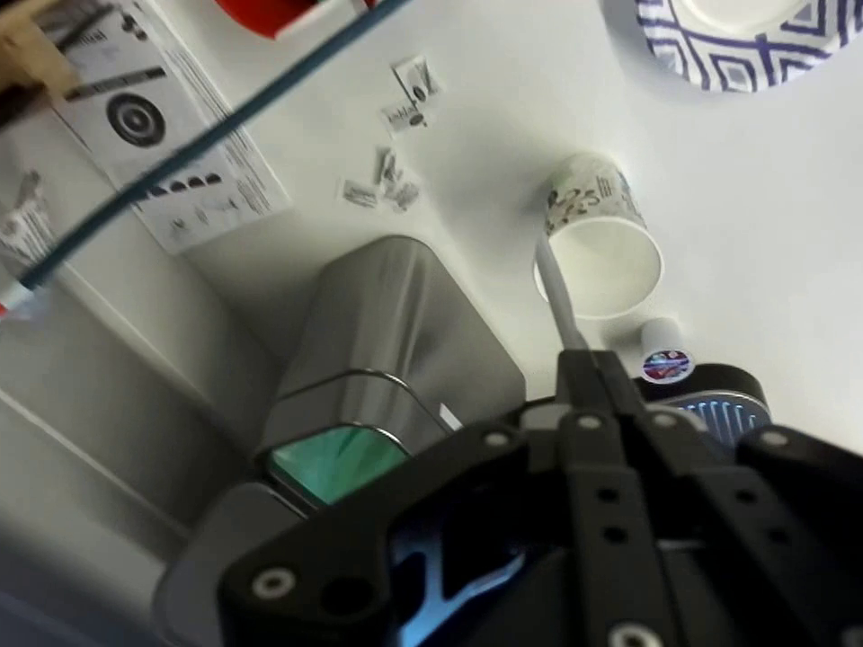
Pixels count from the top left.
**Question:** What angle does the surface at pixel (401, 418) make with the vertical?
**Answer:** Approx. 4 deg

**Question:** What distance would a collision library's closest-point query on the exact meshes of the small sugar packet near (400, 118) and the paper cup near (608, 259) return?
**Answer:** Approx. 10 cm

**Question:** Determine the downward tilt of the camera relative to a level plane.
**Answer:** Approx. 48 deg

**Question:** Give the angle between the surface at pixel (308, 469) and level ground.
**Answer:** Approx. 76 deg

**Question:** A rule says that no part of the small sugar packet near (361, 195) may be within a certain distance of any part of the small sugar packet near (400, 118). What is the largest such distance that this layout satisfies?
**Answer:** Approx. 5 cm

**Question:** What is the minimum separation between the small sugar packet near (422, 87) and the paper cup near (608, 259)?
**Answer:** Approx. 10 cm

